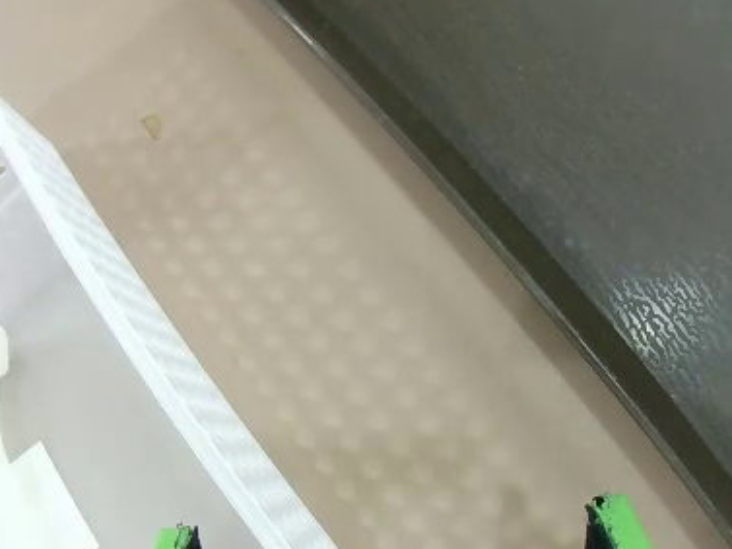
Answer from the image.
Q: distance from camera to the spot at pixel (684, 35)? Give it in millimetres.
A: 248
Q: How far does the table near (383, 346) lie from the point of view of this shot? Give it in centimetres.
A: 24.5
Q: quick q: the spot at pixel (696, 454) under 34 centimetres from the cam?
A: Yes.
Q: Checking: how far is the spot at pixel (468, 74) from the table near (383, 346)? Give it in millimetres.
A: 106
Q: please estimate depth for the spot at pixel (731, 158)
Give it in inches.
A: 9.3
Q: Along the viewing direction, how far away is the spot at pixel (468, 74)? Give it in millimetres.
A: 257
